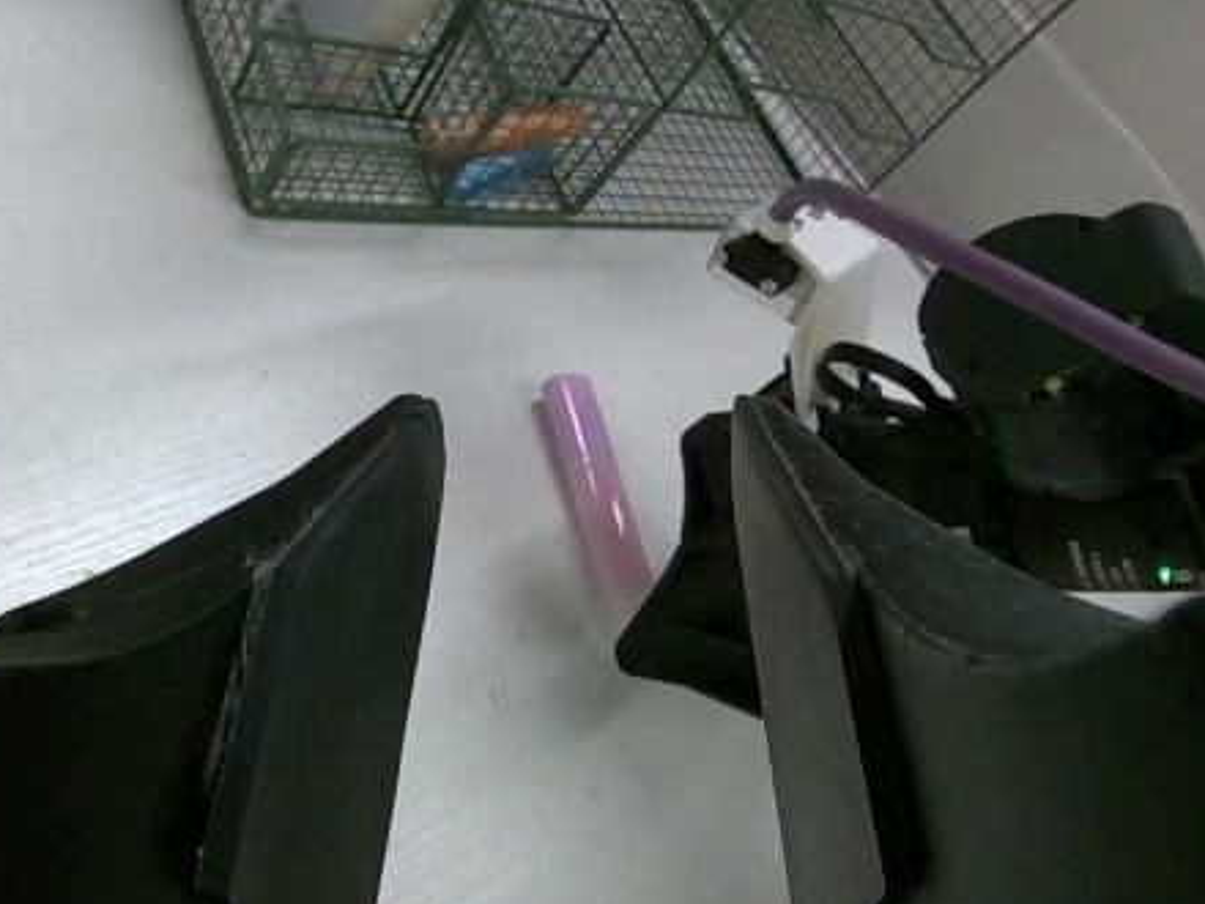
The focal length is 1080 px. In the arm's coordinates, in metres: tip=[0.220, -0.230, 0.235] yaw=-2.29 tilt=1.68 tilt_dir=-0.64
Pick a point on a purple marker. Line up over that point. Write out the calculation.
Purple marker: pixel (573, 412)
Where the gripper would land: (152, 895)
Error right in the image ≈ 0.108 m
Error up in the image ≈ 0.203 m
Image right, in the arm's axes = (cos(yaw), sin(yaw)) = (cos(-2.29), sin(-2.29)) = (-0.659, -0.752)
Image up, in the arm's axes = (-sin(yaw), cos(yaw)) = (0.752, -0.659)
Move = error right * image right + error up * image up = 0.108 * (-0.659, -0.752) + 0.203 * (0.752, -0.659) = (0.081, -0.215) m
Target = tip + move = (0.220, -0.230) + (0.081, -0.215) = (0.301, -0.445) m
Length of the move = sqrt(0.081^2 + (-0.215)^2) = 0.230 m
Already lined up (within 0.02 m)? 0.230 >= 0.02, so no
